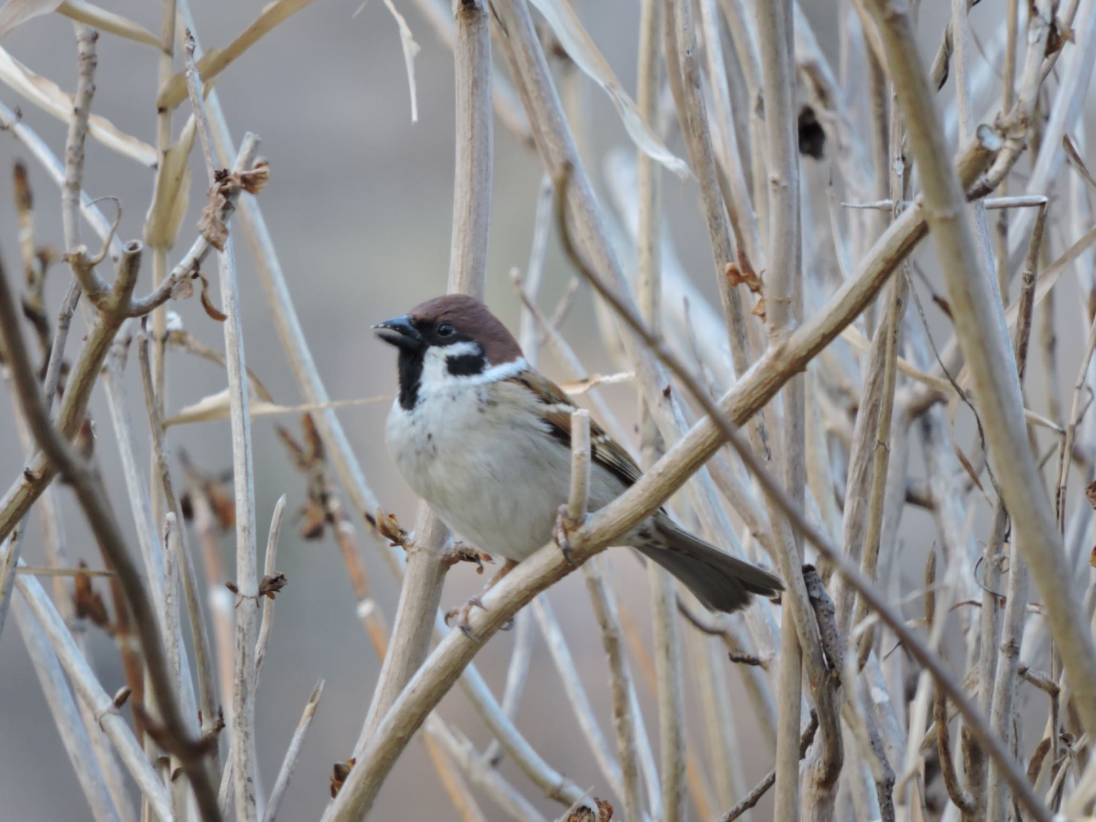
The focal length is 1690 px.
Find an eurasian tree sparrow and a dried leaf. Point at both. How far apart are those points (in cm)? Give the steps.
Eurasian tree sparrow: pixel (518, 449), depth ~ 49.1 cm
Dried leaf: pixel (256, 408), depth ~ 42.5 cm
Gap in the image plane ~ 6.6 cm
Depth gap = 49.1 - 42.5 = 6.6 cm
Distance = sqrt(gap in the image plane**2 + depth gap**2) = sqrt(6.6**2 + 6.6**2) = 9.3 cm
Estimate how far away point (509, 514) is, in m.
0.482
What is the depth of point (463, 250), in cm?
41.9
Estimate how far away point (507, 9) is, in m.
0.409
